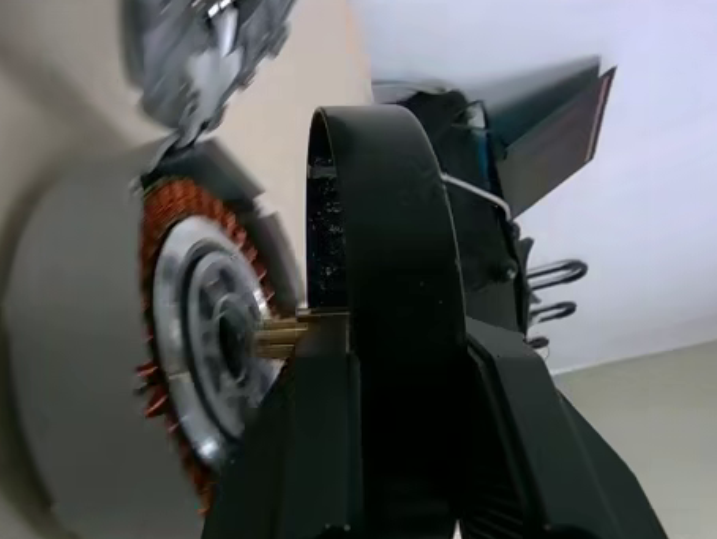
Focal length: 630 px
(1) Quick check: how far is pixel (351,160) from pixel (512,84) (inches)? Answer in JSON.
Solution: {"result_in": 32.1}
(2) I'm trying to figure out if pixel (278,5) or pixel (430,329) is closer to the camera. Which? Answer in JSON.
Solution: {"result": "pixel (430,329)"}
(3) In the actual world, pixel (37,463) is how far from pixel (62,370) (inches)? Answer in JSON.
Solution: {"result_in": 0.7}
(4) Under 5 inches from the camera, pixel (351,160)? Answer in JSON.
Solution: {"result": true}
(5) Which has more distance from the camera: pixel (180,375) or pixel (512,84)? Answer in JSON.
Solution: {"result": "pixel (512,84)"}
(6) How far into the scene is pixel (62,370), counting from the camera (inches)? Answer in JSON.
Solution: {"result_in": 4.0}
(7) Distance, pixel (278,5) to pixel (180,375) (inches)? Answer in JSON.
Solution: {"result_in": 3.5}
